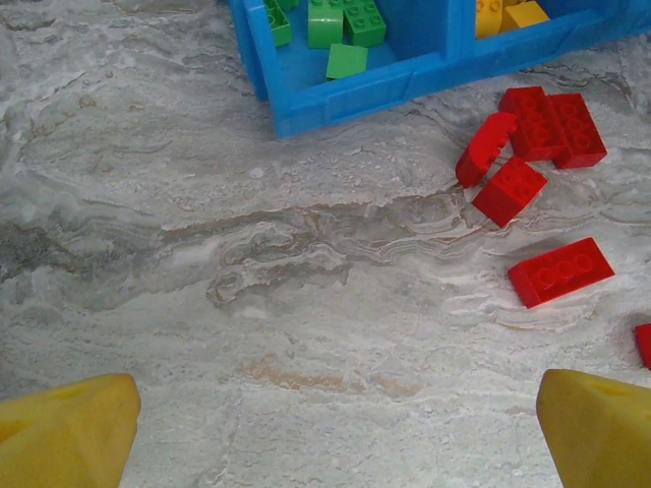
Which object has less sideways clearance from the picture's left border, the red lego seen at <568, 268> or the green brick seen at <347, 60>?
the green brick
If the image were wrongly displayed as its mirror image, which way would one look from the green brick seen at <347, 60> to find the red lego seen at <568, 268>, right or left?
left
